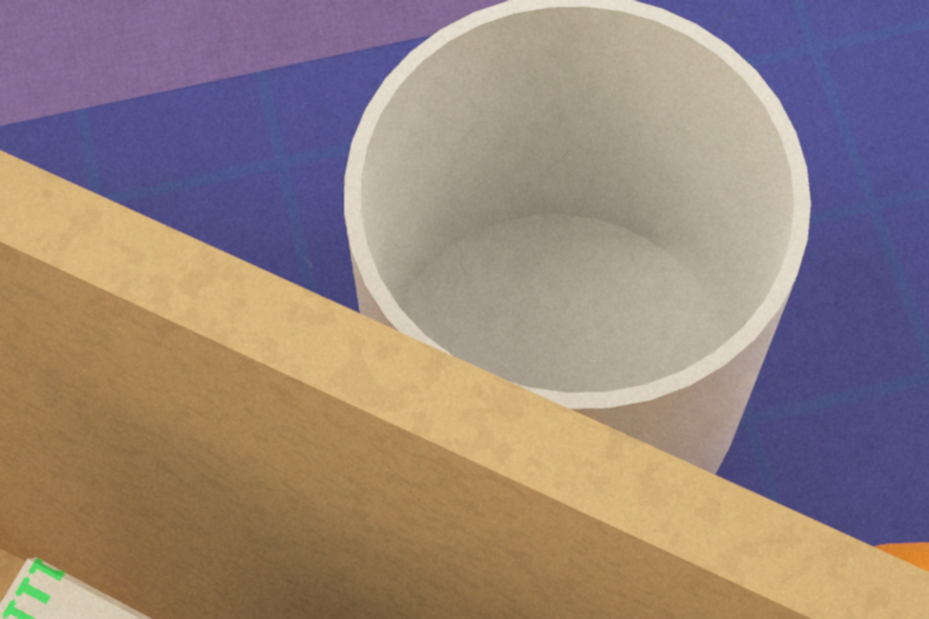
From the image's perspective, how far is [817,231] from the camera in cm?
43.5

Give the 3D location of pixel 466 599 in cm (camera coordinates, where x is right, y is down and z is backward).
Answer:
(0.0, 3.8, -23.5)

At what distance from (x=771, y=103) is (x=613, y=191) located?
81 mm

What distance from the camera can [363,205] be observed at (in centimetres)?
34.1

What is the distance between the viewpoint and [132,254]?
190mm

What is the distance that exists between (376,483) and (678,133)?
7.52 inches

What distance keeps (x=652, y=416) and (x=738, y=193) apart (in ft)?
0.23

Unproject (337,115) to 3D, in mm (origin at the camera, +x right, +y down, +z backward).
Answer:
(-32, -49, -448)

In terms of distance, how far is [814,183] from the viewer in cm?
44.0

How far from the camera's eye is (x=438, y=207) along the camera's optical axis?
1.330 ft

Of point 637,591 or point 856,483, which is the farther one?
point 856,483

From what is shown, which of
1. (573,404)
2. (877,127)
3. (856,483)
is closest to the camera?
(573,404)

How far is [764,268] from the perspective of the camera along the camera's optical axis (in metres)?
0.37

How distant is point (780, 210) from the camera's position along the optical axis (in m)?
0.35

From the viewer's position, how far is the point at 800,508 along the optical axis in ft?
1.34

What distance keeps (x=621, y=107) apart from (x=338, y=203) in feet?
0.29

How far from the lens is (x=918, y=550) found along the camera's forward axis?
353mm

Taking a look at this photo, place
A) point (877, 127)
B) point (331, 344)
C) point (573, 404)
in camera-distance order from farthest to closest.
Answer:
point (877, 127) > point (573, 404) > point (331, 344)

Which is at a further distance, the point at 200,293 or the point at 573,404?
the point at 573,404

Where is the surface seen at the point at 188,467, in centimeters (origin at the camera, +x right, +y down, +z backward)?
(-3.7, 2.1, -24.3)

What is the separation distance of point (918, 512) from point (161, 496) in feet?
0.67

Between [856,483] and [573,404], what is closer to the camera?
[573,404]

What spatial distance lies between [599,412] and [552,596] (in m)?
0.11
